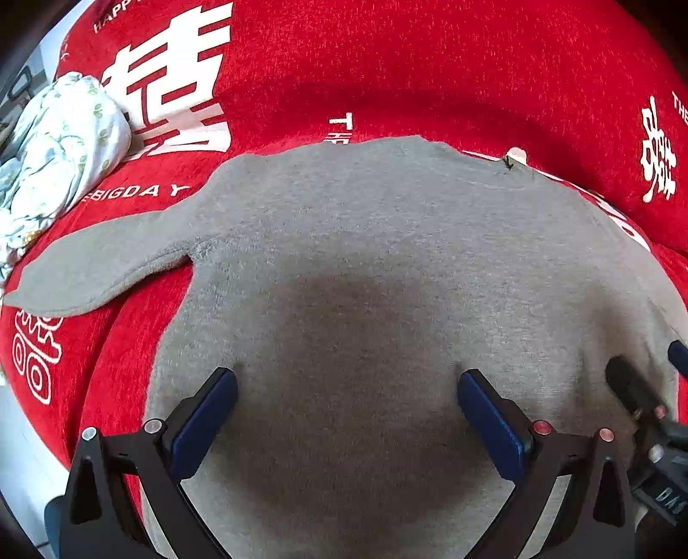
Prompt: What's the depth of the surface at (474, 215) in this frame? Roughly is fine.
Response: About 7 in

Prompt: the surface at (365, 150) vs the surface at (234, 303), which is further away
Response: The surface at (365, 150)

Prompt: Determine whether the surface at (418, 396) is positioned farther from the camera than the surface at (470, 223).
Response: No

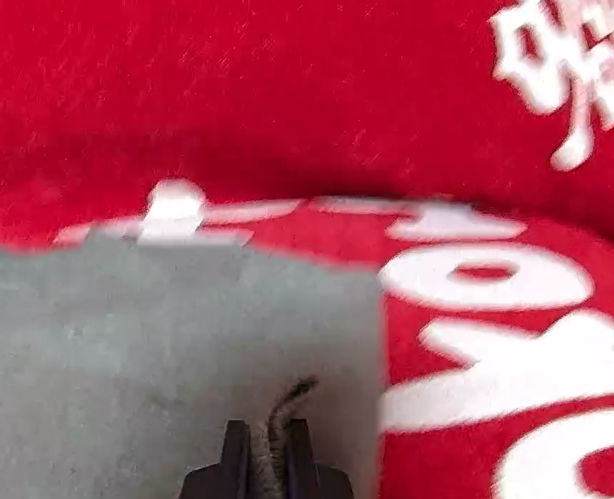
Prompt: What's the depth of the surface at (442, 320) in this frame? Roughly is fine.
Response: About 9 in

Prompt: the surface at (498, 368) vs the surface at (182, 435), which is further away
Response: The surface at (498, 368)

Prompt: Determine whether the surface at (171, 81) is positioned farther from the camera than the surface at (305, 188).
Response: No

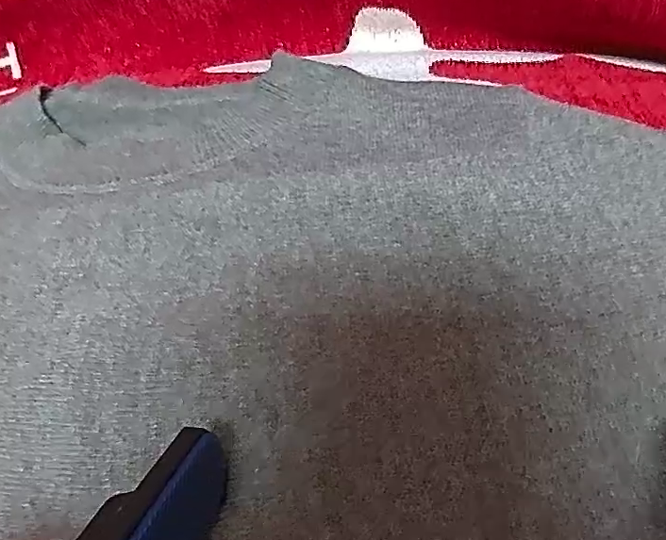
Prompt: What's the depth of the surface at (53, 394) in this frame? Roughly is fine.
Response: About 6 in

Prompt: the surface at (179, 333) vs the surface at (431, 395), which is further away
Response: The surface at (179, 333)

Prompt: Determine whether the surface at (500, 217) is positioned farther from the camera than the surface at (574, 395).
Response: Yes

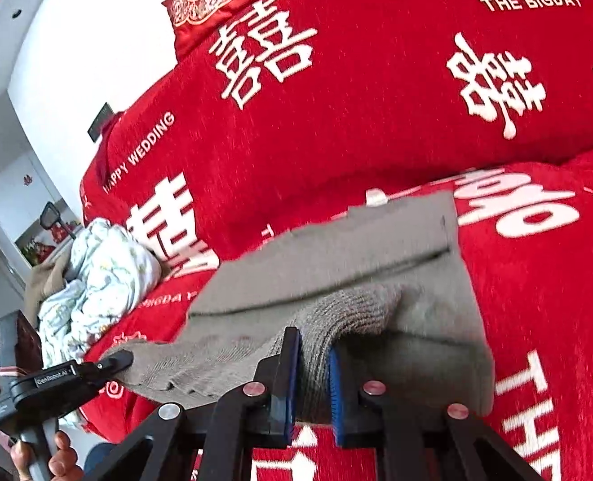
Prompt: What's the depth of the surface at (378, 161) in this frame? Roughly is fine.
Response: About 18 in

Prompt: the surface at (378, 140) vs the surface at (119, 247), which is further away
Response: The surface at (119, 247)

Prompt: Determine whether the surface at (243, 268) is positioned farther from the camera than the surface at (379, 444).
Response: Yes

